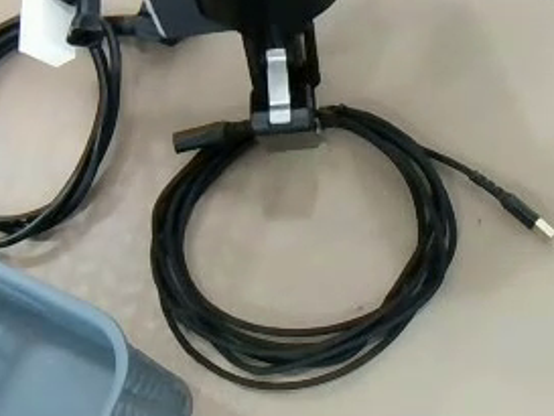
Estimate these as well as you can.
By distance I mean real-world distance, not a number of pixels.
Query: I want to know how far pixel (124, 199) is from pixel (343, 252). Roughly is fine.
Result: 14 cm.
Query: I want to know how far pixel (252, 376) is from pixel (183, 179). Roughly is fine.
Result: 12 cm.
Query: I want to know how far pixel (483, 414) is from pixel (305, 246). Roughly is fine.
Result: 14 cm.
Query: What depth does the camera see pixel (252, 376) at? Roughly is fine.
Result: 39 cm.
